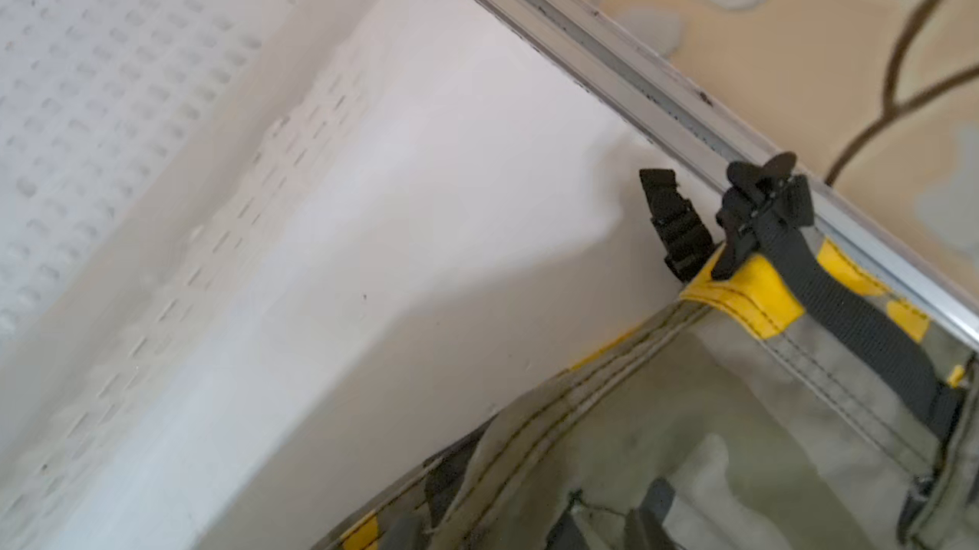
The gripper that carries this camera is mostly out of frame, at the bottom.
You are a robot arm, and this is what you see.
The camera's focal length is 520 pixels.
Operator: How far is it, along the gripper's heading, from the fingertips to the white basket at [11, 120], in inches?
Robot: 6.1 in
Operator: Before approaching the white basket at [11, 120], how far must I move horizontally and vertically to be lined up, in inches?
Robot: 8.3 in to the left; 1.4 in up
